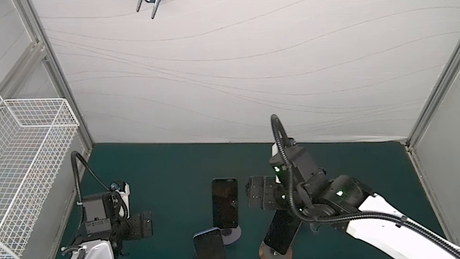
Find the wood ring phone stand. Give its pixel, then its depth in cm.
(271, 258), 95.0 cm
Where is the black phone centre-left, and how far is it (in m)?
(210, 249), 0.822 m
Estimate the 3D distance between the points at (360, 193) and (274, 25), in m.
0.596
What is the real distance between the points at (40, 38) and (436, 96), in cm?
120.6
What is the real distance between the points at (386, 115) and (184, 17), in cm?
74.9
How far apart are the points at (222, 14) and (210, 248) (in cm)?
61.9
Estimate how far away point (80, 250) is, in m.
0.577
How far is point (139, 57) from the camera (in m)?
1.019
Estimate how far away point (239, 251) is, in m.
0.992
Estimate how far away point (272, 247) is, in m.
0.910
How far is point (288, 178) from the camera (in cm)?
56.4
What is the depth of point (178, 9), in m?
0.895
